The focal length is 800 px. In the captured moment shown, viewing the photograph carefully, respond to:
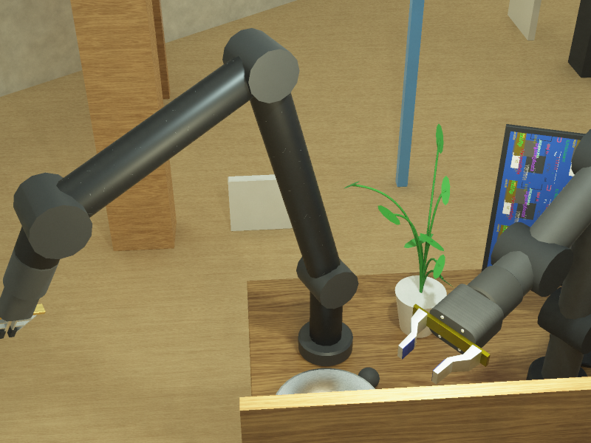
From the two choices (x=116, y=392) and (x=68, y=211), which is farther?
(x=116, y=392)

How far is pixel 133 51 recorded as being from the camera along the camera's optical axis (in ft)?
8.15

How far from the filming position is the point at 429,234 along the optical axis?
1458 mm

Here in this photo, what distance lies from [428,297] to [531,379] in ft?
0.77

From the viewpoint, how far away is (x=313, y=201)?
1283mm

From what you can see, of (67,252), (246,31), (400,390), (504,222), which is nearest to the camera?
(400,390)

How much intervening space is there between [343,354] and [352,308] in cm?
15.6

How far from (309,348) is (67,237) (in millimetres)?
615

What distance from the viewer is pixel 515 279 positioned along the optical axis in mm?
1121

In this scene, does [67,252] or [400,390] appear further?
[67,252]

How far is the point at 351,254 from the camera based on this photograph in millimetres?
2906

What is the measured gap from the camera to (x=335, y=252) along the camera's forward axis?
1.38 m

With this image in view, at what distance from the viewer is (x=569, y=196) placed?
3.792 feet

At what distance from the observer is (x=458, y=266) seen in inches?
112.12

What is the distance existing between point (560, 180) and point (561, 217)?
247 millimetres

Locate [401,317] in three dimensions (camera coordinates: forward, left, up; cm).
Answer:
(154.8, -20.5, -18.7)

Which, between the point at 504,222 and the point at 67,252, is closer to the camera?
the point at 67,252

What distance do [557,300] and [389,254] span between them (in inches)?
61.70

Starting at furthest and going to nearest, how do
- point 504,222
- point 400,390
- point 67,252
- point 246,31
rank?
1. point 504,222
2. point 246,31
3. point 67,252
4. point 400,390

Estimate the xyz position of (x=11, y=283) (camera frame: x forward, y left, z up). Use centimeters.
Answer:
(106.6, 37.9, -8.2)

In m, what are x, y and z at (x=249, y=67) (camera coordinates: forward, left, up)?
(1.085, 0.063, 0.209)

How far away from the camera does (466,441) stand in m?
0.98

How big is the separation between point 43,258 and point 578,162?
76.2 centimetres
